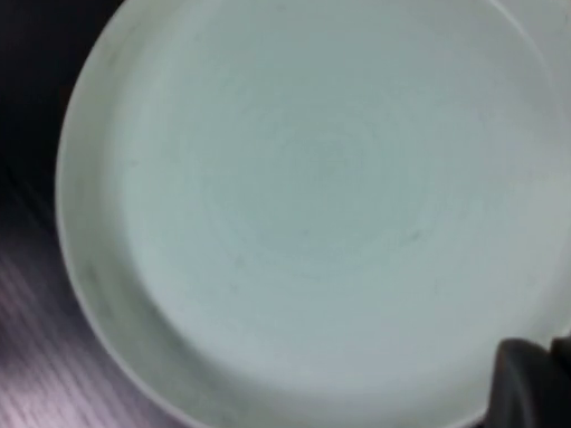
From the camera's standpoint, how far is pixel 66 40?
0.959 feet

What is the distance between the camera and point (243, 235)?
24.9 centimetres

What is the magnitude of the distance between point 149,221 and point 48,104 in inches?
2.95

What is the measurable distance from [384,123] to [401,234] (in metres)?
0.04

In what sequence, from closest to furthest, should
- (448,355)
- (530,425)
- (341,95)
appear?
(530,425)
(448,355)
(341,95)

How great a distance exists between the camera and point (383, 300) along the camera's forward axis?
0.23 metres

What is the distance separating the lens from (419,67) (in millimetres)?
248

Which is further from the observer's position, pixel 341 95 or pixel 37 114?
pixel 37 114

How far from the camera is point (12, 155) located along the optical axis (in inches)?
11.15

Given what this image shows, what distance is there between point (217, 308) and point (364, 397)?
6.0 centimetres

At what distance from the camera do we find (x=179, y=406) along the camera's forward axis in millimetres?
240

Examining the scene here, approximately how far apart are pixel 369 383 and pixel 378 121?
0.304ft

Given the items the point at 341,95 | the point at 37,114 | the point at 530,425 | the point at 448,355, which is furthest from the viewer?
the point at 37,114

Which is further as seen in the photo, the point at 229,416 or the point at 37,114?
the point at 37,114

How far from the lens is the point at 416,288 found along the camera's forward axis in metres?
0.23

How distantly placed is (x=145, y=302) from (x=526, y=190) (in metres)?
0.14

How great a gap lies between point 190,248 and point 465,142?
0.11 m

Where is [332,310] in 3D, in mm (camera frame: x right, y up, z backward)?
(16, -34, -237)

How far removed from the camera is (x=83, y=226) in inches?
10.01

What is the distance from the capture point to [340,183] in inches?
9.65

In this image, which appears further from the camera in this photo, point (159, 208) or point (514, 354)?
point (159, 208)

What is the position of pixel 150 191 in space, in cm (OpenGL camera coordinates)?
(-5.2, 0.9, -26.0)

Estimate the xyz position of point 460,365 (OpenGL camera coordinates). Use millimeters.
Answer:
(57, -50, -224)
